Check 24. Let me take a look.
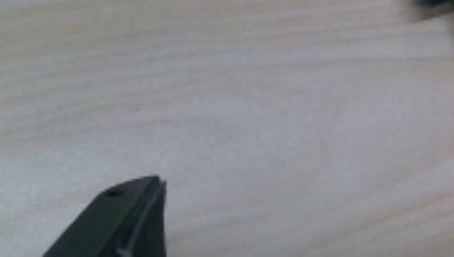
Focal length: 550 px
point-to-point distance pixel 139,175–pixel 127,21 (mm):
40
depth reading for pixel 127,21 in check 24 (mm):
144
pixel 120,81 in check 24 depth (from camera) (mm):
140
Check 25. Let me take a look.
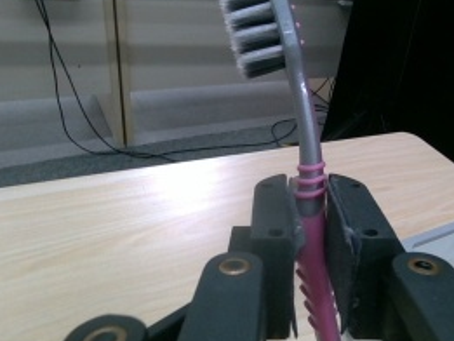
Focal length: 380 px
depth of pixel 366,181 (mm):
467
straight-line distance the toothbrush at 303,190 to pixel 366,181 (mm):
405
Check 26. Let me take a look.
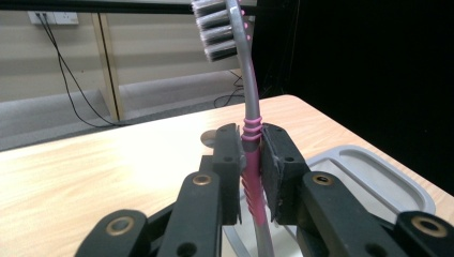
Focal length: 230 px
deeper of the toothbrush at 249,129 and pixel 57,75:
pixel 57,75
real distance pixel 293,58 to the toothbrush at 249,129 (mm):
1451
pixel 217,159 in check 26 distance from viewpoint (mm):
78
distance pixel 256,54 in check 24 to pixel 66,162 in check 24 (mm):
55
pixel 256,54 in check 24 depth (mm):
146
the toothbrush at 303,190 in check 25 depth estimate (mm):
95
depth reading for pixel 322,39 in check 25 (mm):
1751
